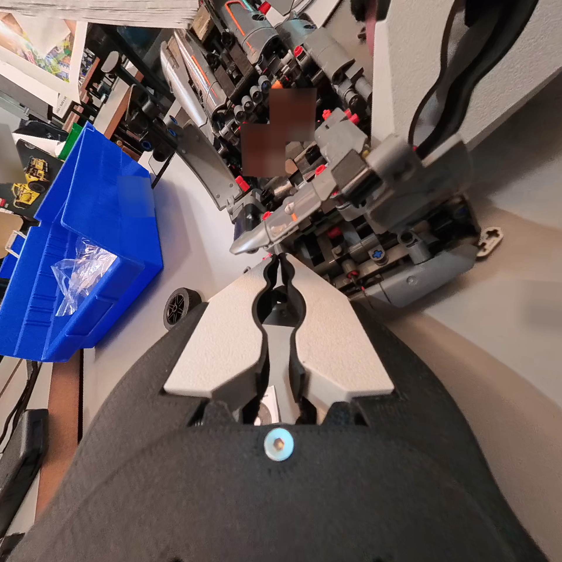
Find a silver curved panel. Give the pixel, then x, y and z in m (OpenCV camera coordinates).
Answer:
(261, 236), at (-0.008, -0.018, 0.098)

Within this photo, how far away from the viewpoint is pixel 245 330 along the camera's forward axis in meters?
0.082

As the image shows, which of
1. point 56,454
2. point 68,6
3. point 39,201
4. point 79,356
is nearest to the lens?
point 68,6

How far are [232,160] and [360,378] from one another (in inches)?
6.04

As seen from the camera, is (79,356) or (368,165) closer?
(368,165)

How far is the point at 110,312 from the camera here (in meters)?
0.297

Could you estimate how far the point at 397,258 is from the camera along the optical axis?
0.354 feet

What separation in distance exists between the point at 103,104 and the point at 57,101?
2.147 metres

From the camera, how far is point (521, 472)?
8.4 cm

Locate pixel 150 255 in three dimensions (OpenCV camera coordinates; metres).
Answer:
(-0.157, -0.030, 0.284)

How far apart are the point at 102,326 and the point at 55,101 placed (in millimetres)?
245

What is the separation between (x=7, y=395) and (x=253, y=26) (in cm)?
71.6

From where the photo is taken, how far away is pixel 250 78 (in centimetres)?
14.9

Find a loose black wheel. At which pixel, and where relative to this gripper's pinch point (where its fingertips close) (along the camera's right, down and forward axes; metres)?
(179, 307), offset (-0.096, 0.041, 0.071)

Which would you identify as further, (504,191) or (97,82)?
(97,82)

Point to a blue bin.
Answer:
[90,243]

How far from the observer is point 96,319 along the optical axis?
290mm

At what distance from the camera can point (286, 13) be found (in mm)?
187

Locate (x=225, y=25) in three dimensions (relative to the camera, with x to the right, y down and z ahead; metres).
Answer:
(-0.038, -0.176, 0.163)

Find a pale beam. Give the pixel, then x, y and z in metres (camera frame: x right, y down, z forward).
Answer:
(487, 239), at (0.094, -0.019, 0.108)

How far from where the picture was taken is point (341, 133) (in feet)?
0.315
